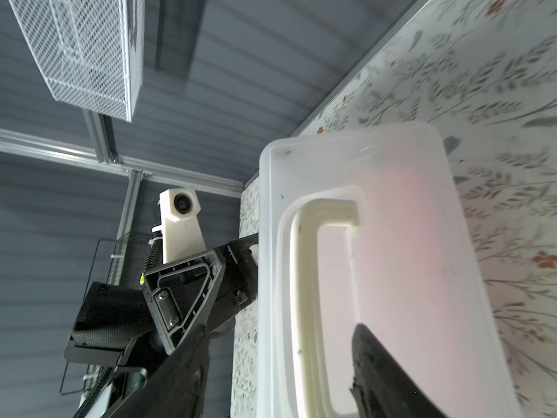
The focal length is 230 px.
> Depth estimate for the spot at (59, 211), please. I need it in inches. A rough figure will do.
In camera coordinates, the spot at (59, 211) has a depth of 27 in.
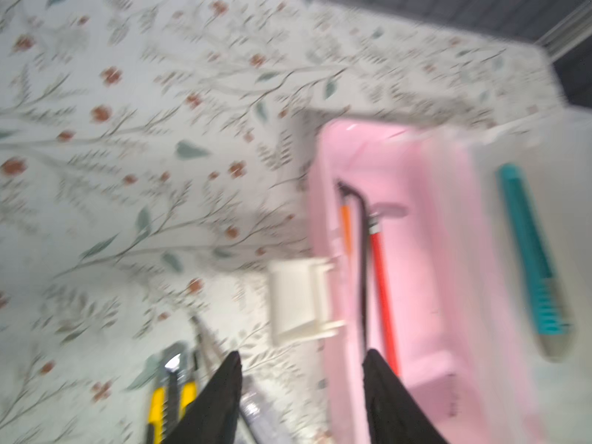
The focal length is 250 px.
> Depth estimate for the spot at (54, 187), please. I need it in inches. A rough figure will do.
In camera coordinates, the spot at (54, 187) has a depth of 8 in.
